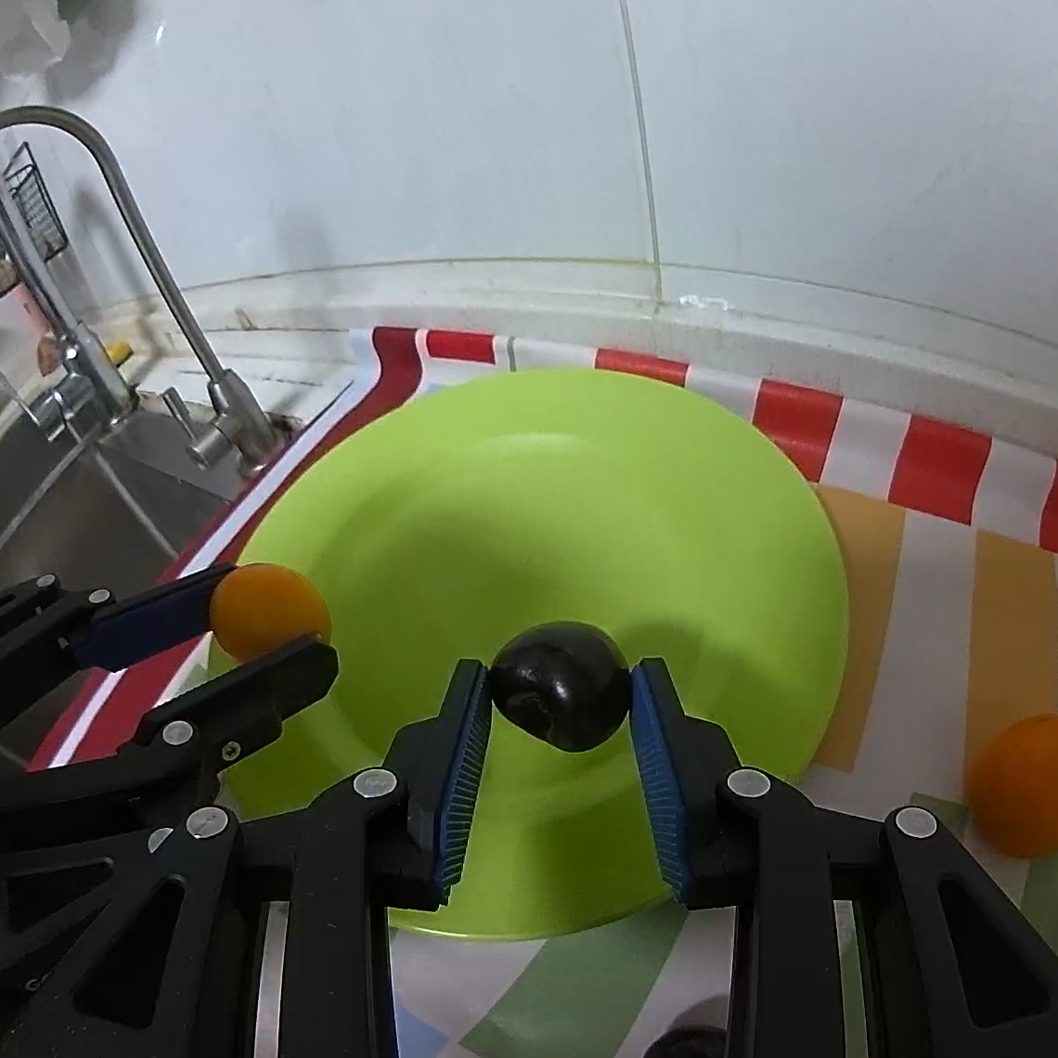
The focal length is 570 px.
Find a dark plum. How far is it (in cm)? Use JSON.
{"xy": [563, 680], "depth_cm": 10.9}
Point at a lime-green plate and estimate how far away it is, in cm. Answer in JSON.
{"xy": [551, 477], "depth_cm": 22.2}
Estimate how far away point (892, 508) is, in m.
0.194
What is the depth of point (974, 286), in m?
0.159
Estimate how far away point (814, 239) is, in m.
0.182
